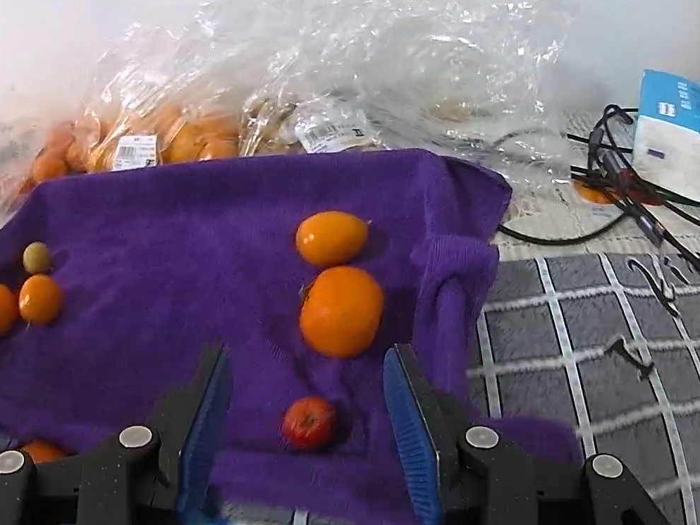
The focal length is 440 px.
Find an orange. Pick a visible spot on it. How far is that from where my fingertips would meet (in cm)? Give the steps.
Where the fingertips would meet: pixel (312, 363), depth ≈ 12.9 cm
Orange: pixel (340, 313), depth ≈ 18.8 cm
Forward = object depth - fingertip depth = 18.8 - 12.9 = 5.9 cm
Right of the fingertips ≈ 1.3 cm
Down from the fingertips ≈ -0.6 cm
Total distance = sqrt(forward^2 + right^2 + down^2) = sqrt(5.9^2 + 1.3^2 + (-0.6)^2) = 6.1 cm
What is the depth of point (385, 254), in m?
0.250
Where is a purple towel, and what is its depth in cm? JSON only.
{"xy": [176, 258], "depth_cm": 28.0}
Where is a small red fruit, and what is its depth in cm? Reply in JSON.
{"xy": [309, 421], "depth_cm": 16.7}
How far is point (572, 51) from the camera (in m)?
0.348
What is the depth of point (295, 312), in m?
0.232
